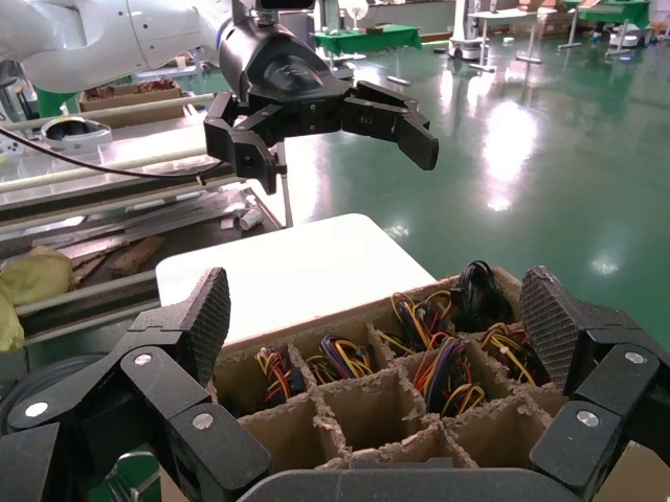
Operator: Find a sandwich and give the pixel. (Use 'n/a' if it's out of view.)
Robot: n/a
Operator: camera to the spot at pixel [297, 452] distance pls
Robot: roughly 45.7 cm
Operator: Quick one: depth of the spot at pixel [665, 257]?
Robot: roughly 221.3 cm
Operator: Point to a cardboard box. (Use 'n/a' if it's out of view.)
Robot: [357, 392]
